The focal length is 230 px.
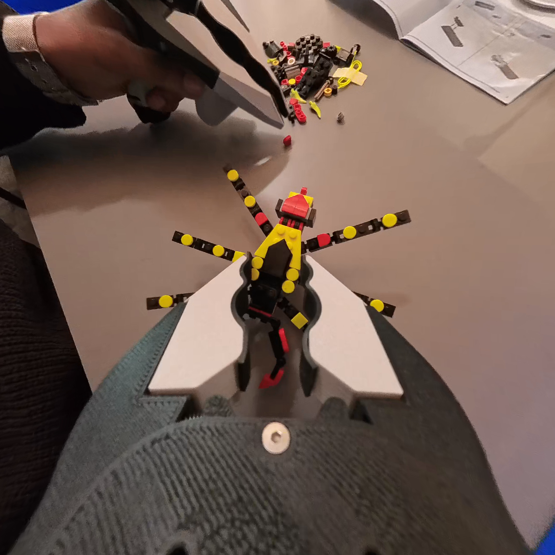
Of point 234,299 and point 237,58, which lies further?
point 237,58

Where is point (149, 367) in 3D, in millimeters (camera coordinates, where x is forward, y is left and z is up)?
(68, 38, -27)

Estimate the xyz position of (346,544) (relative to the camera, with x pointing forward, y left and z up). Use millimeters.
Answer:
(37, -11, -43)

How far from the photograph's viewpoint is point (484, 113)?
0.719 ft

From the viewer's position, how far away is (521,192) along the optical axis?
0.192 metres

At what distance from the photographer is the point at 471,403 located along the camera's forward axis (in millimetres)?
151

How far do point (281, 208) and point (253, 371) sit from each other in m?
0.117

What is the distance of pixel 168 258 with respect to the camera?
0.203 meters

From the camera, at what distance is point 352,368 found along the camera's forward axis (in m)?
0.069

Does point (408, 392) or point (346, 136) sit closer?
point (408, 392)

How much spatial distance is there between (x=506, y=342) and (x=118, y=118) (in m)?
0.418

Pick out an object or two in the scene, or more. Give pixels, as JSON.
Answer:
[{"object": "grey worktop", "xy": [420, 345]}]

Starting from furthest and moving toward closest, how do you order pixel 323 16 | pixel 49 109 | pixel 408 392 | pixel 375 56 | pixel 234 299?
pixel 323 16, pixel 375 56, pixel 49 109, pixel 234 299, pixel 408 392

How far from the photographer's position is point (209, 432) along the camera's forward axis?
2.00 inches

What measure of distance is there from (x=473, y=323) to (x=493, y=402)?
5.0 centimetres

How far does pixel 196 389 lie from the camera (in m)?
0.063

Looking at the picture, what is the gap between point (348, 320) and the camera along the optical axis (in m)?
0.086

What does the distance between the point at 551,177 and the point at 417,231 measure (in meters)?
0.122
